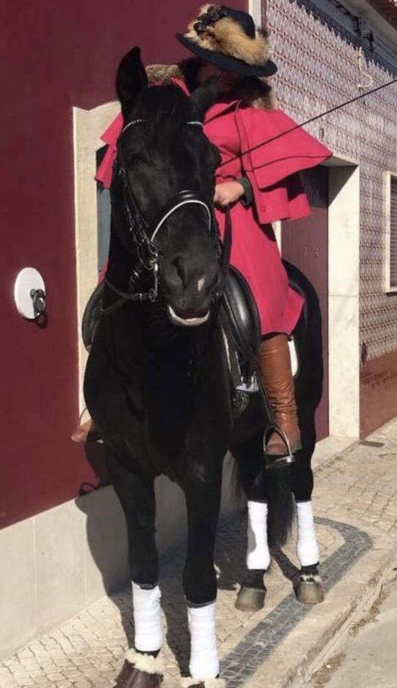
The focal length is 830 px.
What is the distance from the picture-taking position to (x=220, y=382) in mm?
3260

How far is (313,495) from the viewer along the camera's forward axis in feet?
23.1

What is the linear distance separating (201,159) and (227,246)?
48 centimetres

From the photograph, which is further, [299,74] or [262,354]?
[299,74]

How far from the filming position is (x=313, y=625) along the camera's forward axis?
4.37 meters

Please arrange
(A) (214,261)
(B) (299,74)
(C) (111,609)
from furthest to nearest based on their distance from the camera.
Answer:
(B) (299,74)
(C) (111,609)
(A) (214,261)

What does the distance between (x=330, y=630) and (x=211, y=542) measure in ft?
4.72

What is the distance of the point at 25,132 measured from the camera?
4.10 meters

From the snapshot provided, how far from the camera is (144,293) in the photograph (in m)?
2.93

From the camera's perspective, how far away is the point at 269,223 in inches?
148

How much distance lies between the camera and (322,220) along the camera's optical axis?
359 inches

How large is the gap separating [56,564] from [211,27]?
2764 mm

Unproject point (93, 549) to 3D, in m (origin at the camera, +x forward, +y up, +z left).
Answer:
(4.70, -1.16, 0.60)

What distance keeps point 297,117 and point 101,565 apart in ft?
15.3

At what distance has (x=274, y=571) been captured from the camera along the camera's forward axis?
17.1ft

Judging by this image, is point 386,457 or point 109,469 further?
point 386,457

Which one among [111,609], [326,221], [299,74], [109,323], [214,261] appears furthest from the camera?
[326,221]

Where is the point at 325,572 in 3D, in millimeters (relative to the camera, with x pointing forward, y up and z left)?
(5154, -1423, -793)

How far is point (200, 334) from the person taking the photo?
317 cm

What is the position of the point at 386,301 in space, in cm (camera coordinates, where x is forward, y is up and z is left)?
(1034, 54, -235)

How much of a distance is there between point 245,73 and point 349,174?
6.14m

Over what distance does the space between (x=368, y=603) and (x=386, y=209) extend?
20.5 ft

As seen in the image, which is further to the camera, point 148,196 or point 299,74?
point 299,74
